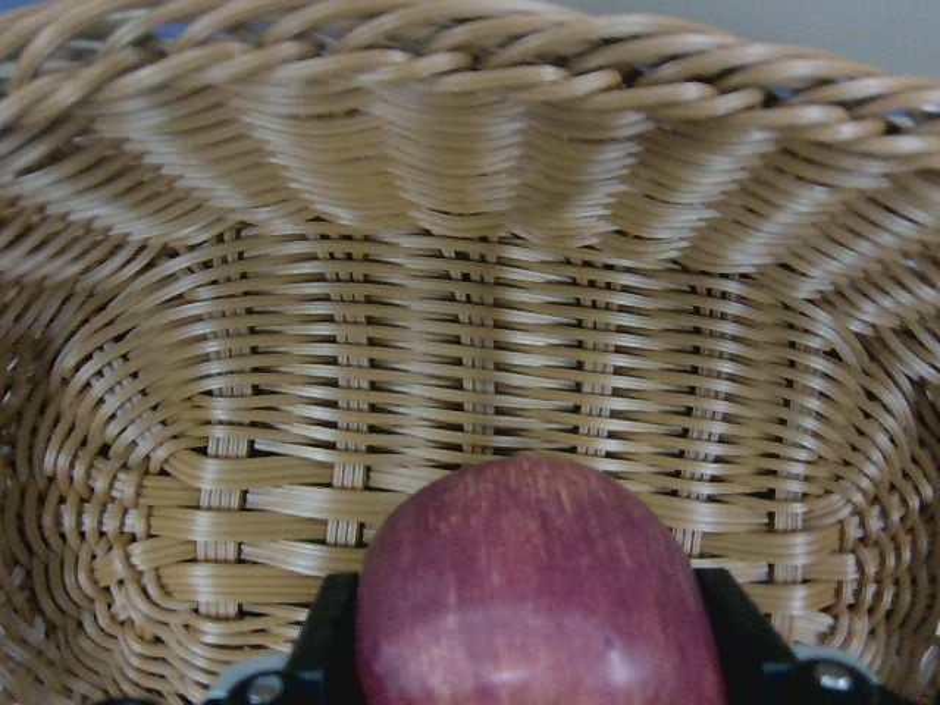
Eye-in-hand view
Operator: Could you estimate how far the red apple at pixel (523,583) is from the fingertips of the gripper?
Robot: About 4.0 cm.
